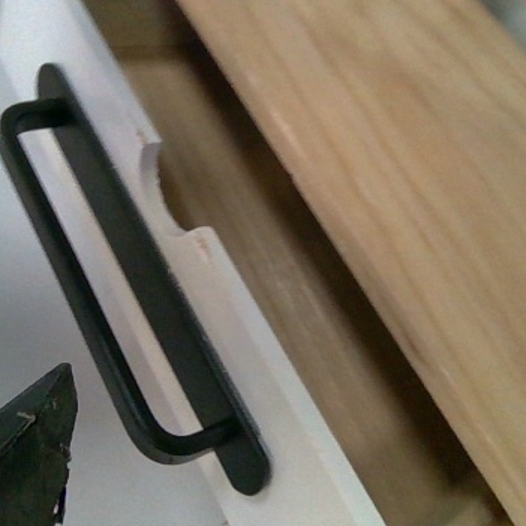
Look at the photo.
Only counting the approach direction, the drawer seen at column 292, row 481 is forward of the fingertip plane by 6 centimetres.
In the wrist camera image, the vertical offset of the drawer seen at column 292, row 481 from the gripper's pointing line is 10 centimetres down.
